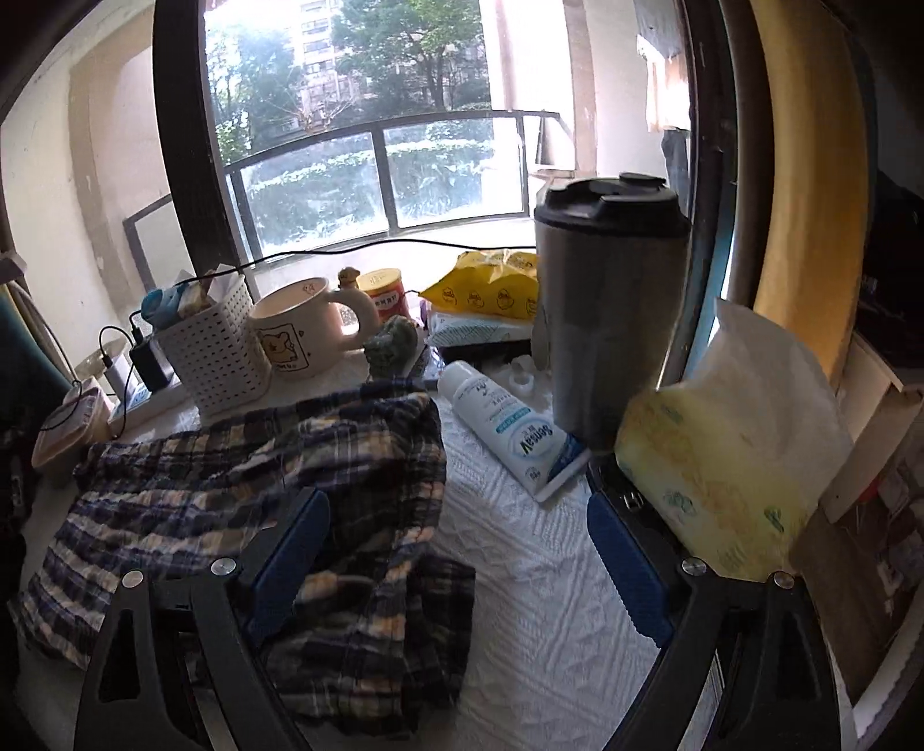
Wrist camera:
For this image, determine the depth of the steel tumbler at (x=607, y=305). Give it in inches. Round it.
6 in
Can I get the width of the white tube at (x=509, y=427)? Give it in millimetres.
40 mm
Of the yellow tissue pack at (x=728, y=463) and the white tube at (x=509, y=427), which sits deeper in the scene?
the white tube
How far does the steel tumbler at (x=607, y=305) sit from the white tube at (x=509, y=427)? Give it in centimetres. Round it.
10 cm
